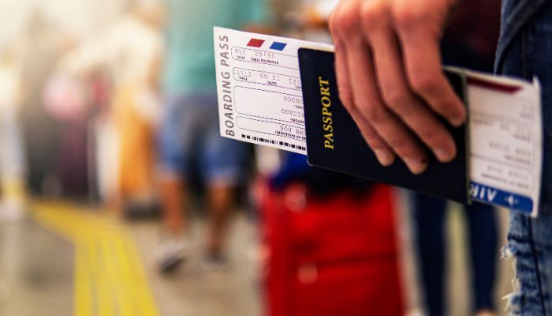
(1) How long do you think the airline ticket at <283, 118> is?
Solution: approx. 19.4 cm
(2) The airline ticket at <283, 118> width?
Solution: approx. 9.9 cm
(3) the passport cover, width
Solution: approx. 8.3 cm
